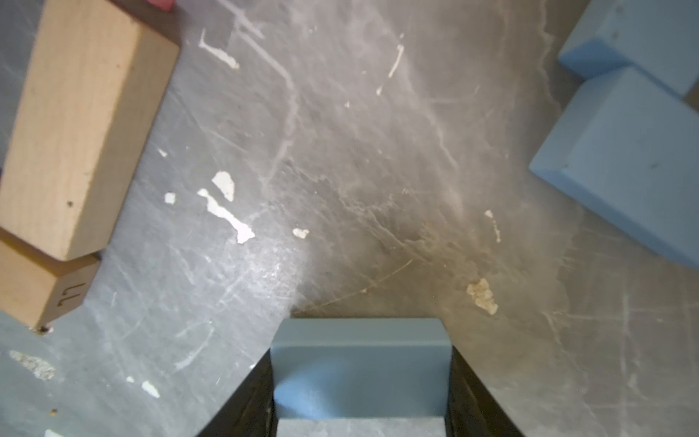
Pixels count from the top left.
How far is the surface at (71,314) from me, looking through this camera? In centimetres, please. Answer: Around 9.9 cm
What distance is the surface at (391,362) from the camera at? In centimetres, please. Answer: Around 8.2 cm
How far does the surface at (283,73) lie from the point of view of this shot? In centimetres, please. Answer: Around 7.8 cm
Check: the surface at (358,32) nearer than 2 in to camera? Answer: No
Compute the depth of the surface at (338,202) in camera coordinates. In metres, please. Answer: Around 0.087 m
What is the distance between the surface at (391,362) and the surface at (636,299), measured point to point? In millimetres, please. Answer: Around 97 mm
